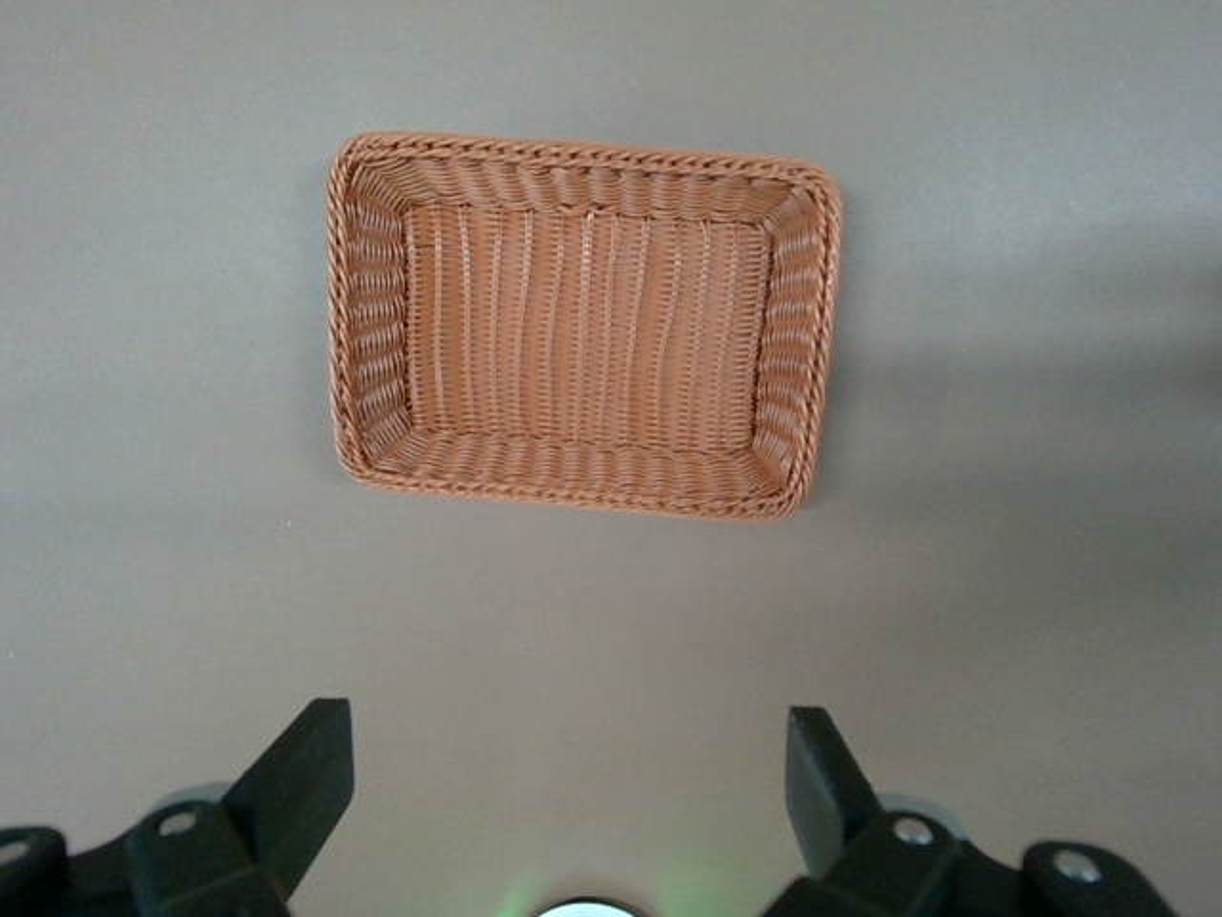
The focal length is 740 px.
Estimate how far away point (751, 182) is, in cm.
49.0
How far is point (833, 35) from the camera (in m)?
0.516
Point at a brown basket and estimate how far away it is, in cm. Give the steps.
Location: (575, 323)
Edge pixels: (331, 307), (828, 343)
Apparent span = √((828 - 331)² + (343 - 307)²) = 498 px
Real span ≈ 34.5 cm
Distance from the camera = focal length × real span / apparent span = 740 × 34.5 / 498 = 51.3 cm
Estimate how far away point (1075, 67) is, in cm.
51.5
